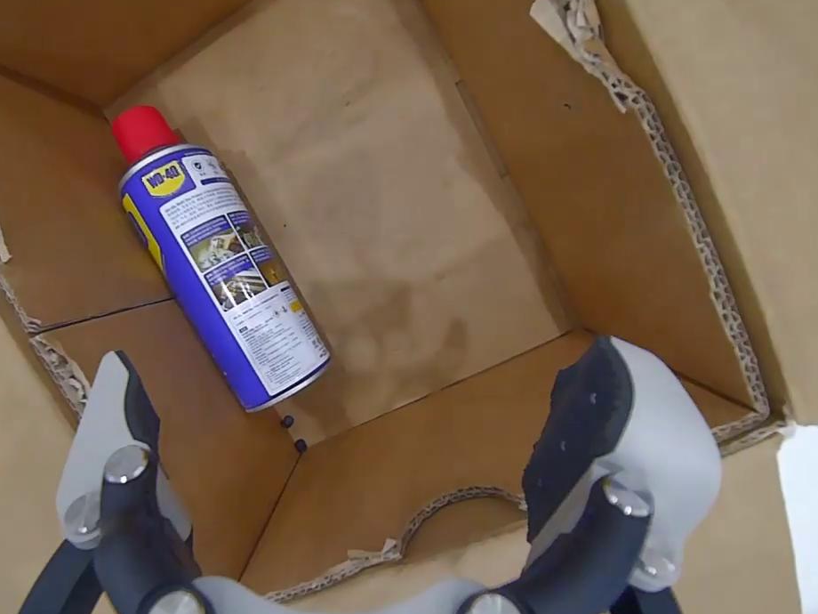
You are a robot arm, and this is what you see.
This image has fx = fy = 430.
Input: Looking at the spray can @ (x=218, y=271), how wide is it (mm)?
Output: 63 millimeters
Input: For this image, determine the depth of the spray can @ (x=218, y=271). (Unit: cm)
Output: 23.9 centimeters
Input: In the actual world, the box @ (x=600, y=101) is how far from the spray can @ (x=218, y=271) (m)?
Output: 0.195 meters
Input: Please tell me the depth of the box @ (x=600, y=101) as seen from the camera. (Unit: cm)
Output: 13.3 centimeters
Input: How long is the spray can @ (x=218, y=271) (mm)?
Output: 195 millimeters
